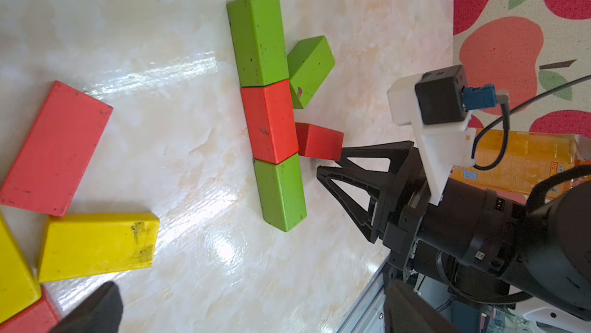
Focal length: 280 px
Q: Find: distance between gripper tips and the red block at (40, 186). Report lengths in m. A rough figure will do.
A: Distance from the fingertips to the red block at (40, 186): 0.12 m.
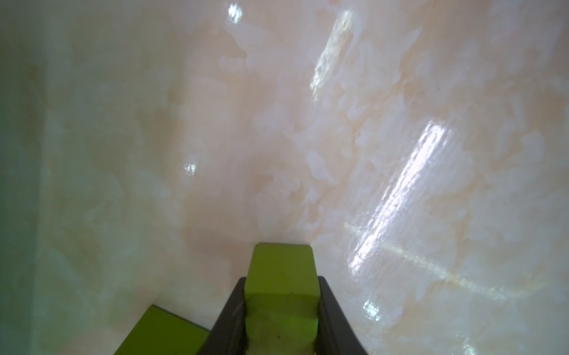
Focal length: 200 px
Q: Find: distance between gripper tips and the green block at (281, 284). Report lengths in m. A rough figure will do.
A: Distance from the fingertips to the green block at (281, 284): 0.02 m.
